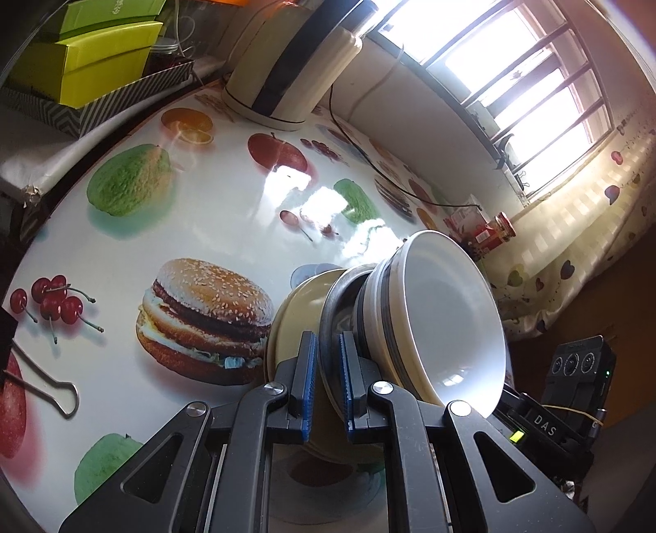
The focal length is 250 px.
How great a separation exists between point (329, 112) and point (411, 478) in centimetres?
59.4

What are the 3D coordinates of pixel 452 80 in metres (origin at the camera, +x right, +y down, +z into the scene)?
(0.312, -0.484, 0.424)

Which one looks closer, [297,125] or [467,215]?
[297,125]

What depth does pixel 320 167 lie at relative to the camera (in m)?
0.320

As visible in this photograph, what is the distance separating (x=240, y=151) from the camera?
24.3cm

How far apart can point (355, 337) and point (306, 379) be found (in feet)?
0.133

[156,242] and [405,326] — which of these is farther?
[156,242]

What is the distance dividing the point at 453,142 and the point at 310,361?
64.9cm

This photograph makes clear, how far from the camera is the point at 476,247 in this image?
1.644 feet

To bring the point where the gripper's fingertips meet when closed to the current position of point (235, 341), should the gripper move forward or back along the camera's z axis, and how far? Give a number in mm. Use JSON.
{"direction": "forward", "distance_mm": 25}

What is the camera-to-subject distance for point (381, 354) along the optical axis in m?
0.095

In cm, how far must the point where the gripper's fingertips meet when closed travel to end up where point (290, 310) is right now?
3.5

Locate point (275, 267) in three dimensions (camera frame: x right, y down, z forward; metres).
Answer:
(-0.042, -0.007, 0.203)

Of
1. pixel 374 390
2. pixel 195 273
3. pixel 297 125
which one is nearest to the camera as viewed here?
pixel 374 390

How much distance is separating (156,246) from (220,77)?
373 mm

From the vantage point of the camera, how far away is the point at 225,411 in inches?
2.67

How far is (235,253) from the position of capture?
0.186m

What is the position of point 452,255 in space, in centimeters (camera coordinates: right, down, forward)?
(8.2, -1.3, 15.0)

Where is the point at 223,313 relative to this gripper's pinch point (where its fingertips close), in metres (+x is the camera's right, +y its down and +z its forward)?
(-0.070, -0.009, 0.030)

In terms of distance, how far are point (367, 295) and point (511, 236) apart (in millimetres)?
527

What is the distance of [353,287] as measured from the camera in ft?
0.471

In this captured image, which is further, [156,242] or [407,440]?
[156,242]

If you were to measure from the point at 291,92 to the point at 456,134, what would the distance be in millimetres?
454

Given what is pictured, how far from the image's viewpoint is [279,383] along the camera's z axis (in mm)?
81

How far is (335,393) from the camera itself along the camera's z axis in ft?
0.371

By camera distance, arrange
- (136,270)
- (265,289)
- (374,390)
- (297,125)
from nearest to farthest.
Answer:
(374,390), (136,270), (265,289), (297,125)

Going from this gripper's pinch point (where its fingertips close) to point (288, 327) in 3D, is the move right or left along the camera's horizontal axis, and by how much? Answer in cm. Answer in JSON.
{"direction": "left", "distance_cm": 2.2}
